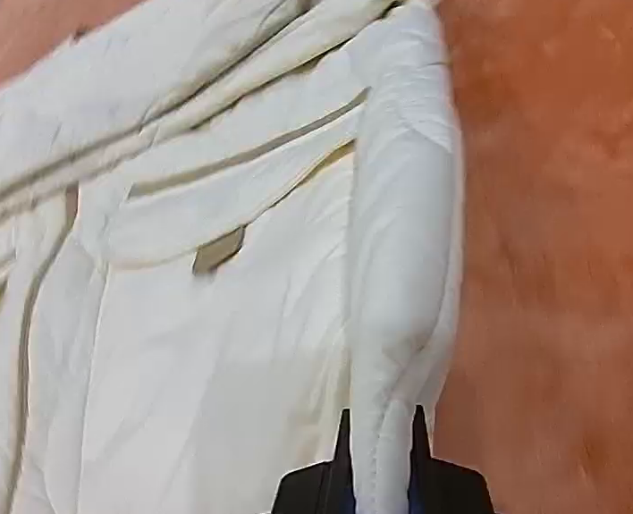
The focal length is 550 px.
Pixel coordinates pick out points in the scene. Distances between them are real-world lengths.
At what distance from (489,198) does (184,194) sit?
15.3 cm

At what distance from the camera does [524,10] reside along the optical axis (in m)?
0.309

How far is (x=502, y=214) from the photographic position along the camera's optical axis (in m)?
0.230

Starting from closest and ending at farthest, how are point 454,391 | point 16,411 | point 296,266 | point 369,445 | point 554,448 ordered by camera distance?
point 369,445, point 554,448, point 454,391, point 296,266, point 16,411

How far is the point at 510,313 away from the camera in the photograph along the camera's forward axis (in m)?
0.204

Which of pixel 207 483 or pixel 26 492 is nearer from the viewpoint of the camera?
pixel 207 483

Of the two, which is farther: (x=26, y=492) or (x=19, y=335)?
(x=19, y=335)

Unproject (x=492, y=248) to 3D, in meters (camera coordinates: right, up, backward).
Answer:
(0.073, 0.004, -0.222)

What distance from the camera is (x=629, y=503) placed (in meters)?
0.147

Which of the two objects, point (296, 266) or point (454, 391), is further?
point (296, 266)

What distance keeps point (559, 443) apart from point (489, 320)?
57mm

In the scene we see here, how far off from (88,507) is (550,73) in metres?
0.313

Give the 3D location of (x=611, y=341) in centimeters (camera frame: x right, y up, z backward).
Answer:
(10.8, -3.1, -18.1)

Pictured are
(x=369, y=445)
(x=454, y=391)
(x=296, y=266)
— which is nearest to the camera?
(x=369, y=445)

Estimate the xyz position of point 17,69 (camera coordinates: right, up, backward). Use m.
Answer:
(-0.427, 0.264, -0.661)

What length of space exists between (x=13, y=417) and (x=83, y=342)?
61 millimetres

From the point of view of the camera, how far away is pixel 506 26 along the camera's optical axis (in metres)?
0.305

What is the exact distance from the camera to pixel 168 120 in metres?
0.313

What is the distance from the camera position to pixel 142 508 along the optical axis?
0.191 meters

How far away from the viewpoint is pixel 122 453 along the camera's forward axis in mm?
211

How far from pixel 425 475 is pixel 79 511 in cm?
18.5

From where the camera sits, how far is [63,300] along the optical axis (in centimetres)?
28.2

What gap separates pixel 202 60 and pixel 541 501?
0.951ft
